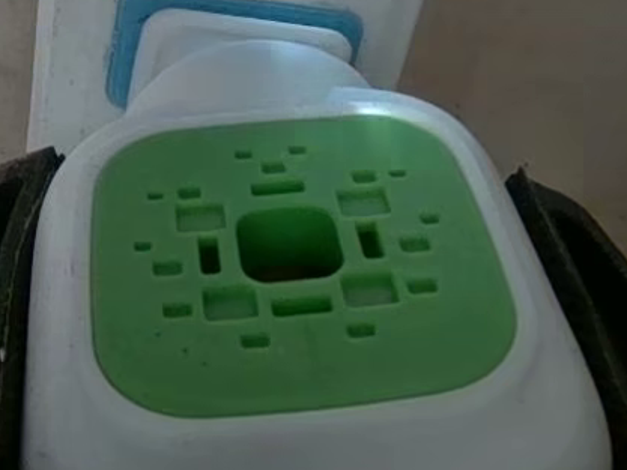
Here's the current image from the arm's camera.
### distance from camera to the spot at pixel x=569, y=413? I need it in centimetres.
It's roughly 7.6 centimetres from the lens.

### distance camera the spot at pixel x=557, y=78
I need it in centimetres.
The spot at pixel x=557, y=78 sits about 22.2 centimetres away.

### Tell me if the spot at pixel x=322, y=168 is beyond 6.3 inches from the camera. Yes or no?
No.

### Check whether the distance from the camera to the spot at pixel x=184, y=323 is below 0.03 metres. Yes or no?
No.

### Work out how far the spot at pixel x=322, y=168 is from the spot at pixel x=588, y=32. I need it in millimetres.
Best guess: 144 millimetres.

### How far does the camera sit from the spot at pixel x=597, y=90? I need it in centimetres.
The spot at pixel x=597, y=90 sits about 22.6 centimetres away.

